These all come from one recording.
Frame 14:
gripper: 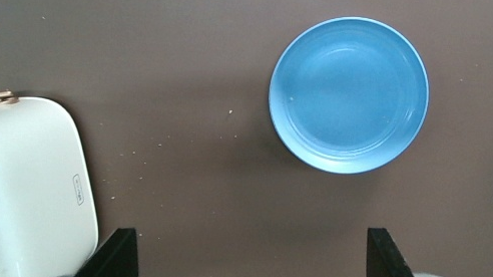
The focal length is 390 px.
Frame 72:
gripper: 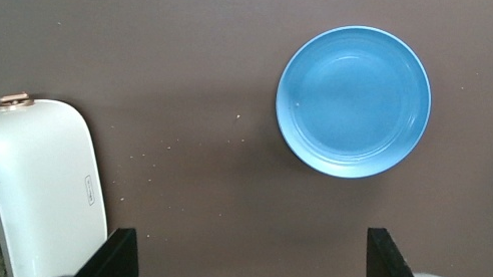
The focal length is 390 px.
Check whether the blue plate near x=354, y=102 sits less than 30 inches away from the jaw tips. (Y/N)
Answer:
Y
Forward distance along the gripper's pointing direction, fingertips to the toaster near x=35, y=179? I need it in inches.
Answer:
8.5
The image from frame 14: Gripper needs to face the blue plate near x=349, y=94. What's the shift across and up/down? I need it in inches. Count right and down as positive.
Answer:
[4.0, -0.9]
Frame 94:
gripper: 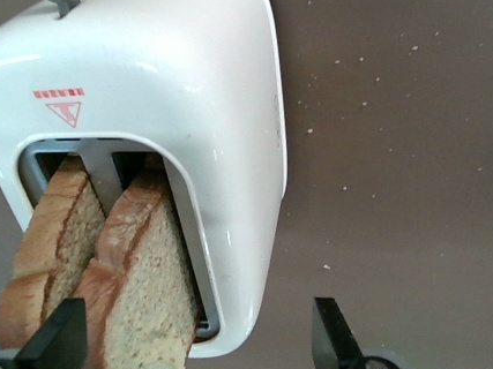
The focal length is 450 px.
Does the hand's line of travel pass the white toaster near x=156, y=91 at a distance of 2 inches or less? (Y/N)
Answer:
N
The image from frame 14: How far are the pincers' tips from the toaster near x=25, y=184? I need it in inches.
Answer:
12.7
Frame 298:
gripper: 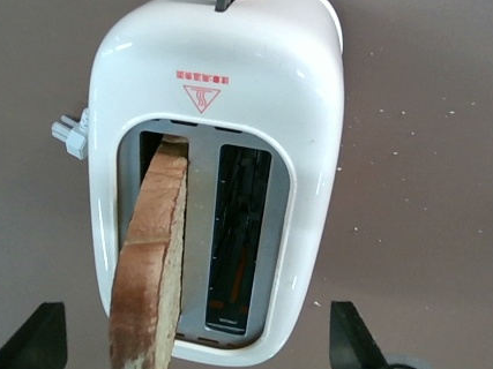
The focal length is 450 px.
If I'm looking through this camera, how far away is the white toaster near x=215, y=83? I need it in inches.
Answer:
7.9
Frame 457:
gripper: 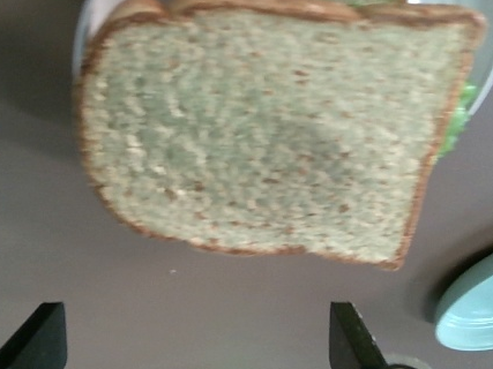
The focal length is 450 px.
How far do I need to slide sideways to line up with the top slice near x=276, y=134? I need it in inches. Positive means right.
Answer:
1.0
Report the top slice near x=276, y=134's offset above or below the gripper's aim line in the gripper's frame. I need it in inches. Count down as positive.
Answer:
-2.6
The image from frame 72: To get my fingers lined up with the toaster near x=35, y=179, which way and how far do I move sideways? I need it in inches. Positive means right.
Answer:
-9.1
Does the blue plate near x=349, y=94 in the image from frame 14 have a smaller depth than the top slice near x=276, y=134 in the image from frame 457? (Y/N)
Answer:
N
